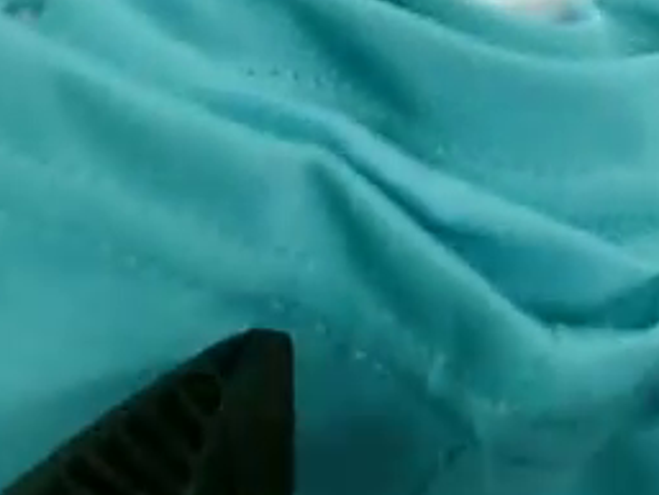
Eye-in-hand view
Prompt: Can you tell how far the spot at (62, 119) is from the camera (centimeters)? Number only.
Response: 13.8

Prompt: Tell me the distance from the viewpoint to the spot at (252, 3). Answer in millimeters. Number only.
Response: 140

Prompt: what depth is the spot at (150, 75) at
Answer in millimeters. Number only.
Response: 139

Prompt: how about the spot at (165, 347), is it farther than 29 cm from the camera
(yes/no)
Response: No

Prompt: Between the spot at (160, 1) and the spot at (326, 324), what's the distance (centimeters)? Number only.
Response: 4.5

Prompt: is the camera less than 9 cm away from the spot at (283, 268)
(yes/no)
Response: No

